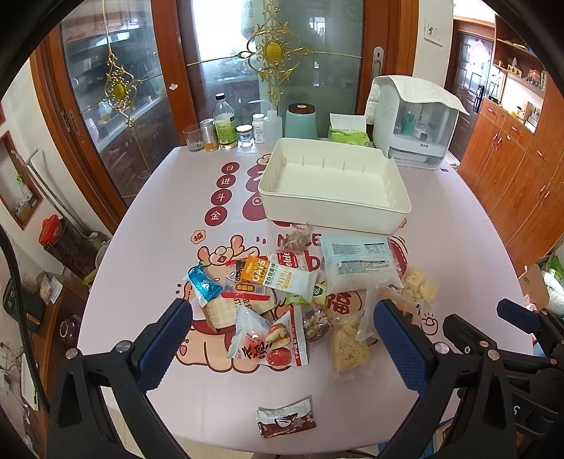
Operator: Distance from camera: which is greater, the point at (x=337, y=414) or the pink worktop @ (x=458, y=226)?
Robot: The pink worktop @ (x=458, y=226)
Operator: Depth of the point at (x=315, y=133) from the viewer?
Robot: Approx. 66.2 centimeters
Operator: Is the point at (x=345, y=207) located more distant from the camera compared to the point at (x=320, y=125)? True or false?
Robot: False
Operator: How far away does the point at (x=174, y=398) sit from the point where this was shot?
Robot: Approx. 25.6 centimeters
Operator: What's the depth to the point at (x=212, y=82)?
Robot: Approx. 58.5 centimeters
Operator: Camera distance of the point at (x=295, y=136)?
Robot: Approx. 65.3 centimeters
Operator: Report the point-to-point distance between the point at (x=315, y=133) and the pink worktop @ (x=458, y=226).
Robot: Approx. 53.9 centimeters
